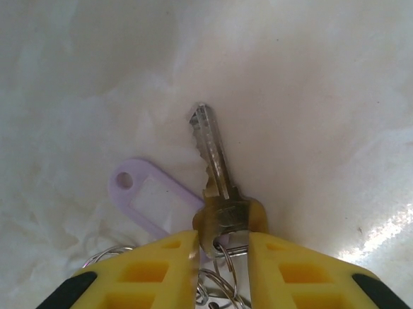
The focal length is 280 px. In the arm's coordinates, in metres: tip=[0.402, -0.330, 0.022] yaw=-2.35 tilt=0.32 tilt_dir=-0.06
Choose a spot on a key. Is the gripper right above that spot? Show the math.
Key: at (216, 163)
Where the gripper would land: (225, 240)
Offset right in the picture ≈ -0.003 m
Offset up in the picture ≈ 0.028 m
Picture right, in the arm's axes = (cos(yaw), sin(yaw)) = (cos(-2.35), sin(-2.35)) = (-0.703, -0.711)
Picture up, in the arm's axes = (-sin(yaw), cos(yaw)) = (0.711, -0.703)
Move = offset right * picture right + offset up * picture up = -0.003 * (-0.703, -0.711) + 0.028 * (0.711, -0.703) = (0.022, -0.018) m
New position = tip + move = (0.402, -0.330) + (0.022, -0.018) = (0.424, -0.348) m
Distance to move = sqrt(0.022^2 + (-0.018)^2) = 0.028 m
Lined up (within 0.02 m)? 0.028 >= 0.02, so no
